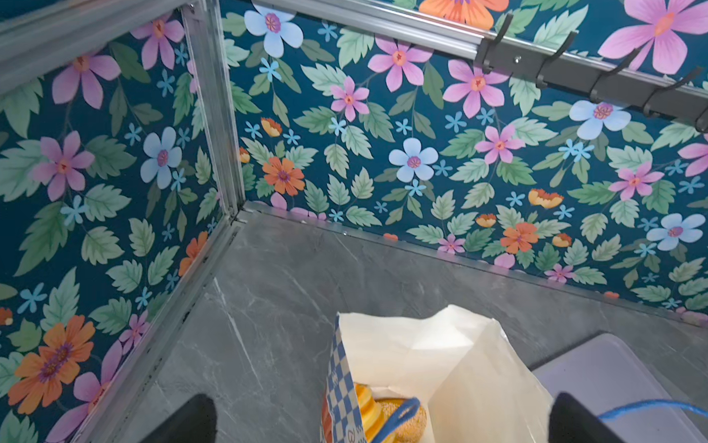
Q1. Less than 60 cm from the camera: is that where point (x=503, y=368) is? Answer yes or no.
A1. Yes

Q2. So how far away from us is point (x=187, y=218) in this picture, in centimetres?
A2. Estimated at 64.5 cm.

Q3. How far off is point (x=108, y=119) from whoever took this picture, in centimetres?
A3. 43.6 cm, roughly.

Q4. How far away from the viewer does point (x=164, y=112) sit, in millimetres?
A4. Roughly 525 mm from the viewpoint.

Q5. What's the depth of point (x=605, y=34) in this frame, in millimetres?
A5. Roughly 404 mm.

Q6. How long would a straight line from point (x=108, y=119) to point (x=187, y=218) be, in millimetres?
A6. I'd say 236 mm.

